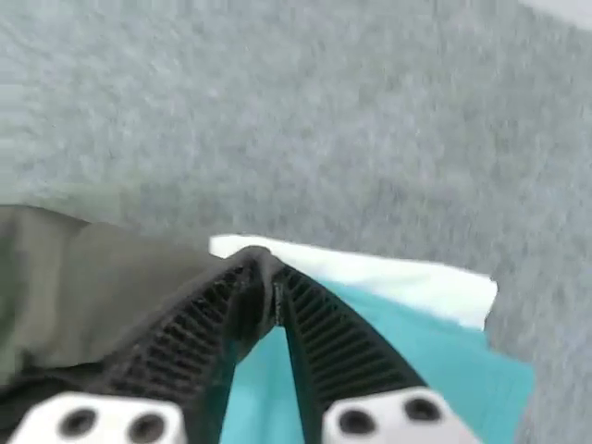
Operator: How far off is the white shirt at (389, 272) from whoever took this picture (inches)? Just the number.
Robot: 10.1
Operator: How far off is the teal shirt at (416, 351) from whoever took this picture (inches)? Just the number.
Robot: 9.1
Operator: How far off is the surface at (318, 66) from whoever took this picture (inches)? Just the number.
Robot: 11.1
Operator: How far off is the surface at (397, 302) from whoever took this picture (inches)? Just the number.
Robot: 9.8
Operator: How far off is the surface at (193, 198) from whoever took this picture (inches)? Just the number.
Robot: 10.1
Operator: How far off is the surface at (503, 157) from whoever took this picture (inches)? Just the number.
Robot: 11.9
